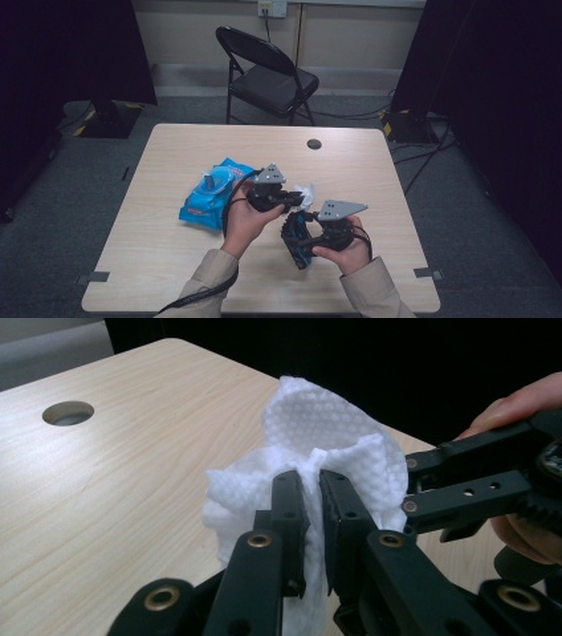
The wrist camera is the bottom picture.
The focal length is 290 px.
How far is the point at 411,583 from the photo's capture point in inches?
2.13

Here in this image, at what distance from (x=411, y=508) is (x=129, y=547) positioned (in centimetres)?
21.5

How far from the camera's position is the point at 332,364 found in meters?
0.79

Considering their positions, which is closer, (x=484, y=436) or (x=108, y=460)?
(x=484, y=436)

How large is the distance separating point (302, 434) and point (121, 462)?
24.1cm

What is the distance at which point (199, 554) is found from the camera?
23.4cm

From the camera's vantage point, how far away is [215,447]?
1.067ft

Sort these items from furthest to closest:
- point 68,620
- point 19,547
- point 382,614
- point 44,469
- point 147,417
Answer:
point 147,417 > point 44,469 > point 19,547 > point 68,620 > point 382,614

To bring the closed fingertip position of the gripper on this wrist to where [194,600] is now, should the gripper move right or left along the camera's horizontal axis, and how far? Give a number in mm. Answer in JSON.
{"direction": "left", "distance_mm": 27}

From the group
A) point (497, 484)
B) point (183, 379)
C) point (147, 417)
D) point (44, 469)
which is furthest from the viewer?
point (183, 379)

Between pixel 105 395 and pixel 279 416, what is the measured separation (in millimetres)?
338

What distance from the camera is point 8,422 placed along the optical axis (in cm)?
30.1

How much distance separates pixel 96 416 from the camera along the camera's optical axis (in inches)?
12.95

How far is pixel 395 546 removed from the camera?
65 mm

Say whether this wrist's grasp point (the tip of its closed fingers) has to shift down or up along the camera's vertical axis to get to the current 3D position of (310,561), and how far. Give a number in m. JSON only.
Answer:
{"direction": "down", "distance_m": 0.019}

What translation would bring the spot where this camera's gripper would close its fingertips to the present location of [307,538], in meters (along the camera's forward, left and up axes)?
(-0.021, 0.001, -0.012)

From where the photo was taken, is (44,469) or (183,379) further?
(183,379)

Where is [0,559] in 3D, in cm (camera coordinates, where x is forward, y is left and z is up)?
(20.7, 20.3, -6.0)

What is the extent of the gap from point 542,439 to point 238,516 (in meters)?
0.12

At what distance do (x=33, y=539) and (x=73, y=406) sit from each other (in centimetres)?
19.0

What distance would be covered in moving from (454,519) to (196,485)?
0.744 ft

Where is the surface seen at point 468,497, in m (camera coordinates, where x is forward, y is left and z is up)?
(0.112, -0.073, -0.008)

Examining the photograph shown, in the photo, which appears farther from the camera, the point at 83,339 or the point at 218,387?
the point at 83,339

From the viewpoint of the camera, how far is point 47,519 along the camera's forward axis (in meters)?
0.23

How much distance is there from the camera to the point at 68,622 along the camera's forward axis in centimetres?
18.7

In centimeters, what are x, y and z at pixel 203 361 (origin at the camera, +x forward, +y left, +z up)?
(46.0, 12.5, 18.6)

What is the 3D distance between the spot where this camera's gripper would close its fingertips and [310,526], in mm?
21
